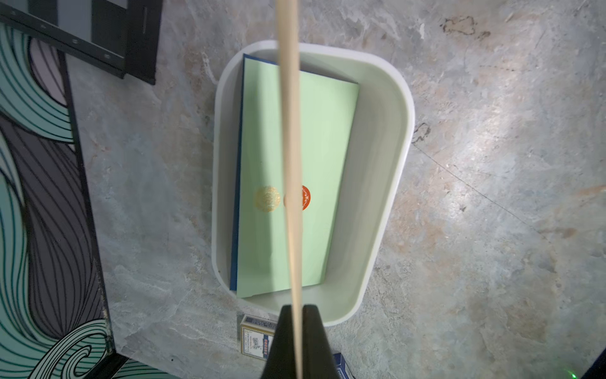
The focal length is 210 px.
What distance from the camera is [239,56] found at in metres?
0.172

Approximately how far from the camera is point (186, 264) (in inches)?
13.58

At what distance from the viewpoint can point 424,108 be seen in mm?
215

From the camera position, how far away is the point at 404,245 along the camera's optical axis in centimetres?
26.1

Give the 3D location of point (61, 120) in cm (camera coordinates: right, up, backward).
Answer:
(-33.4, 9.6, -29.7)

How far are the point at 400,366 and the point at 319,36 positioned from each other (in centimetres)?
42.6

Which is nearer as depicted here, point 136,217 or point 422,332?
point 422,332

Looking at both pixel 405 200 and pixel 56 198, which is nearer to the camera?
pixel 405 200

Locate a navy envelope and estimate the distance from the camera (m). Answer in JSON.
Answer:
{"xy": [237, 197], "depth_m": 0.196}

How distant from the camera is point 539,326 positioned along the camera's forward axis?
0.257m

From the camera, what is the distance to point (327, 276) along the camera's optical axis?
26.0 centimetres

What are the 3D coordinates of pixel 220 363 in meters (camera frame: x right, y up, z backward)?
(-0.151, -0.306, -0.406)

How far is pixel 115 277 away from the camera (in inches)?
15.64

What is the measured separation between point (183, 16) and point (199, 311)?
405mm

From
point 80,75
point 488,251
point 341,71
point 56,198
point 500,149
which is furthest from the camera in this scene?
point 56,198

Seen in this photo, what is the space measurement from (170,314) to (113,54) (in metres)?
0.393

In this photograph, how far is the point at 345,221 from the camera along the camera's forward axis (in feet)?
0.804

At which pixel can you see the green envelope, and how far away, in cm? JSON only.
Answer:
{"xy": [321, 147], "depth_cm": 21.3}

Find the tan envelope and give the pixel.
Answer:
[288,131]

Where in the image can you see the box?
(394,164)

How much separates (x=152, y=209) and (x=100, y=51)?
0.196 meters
